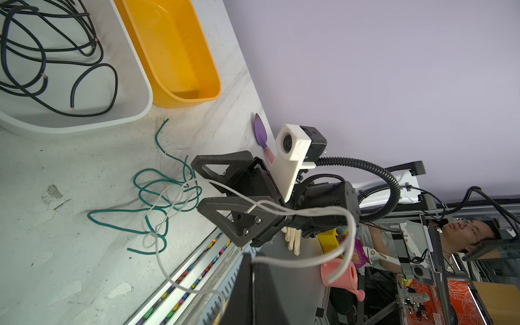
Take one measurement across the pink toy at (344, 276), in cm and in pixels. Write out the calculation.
Real size ≈ 10.6 cm
Edges: (340, 287), (351, 262)
Apparent size = √((351 − 340)² + (287 − 262)²) = 27 px
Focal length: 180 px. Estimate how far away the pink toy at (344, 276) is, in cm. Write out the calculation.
Distance from the camera = focal length × real size / apparent size = 180 × 10.6 / 27 = 70.7 cm
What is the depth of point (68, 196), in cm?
23.3
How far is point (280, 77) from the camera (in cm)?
69.6
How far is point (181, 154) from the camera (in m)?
0.376
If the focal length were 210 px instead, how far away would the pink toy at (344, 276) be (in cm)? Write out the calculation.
Distance from the camera = focal length × real size / apparent size = 210 × 10.6 / 27 = 82.4 cm
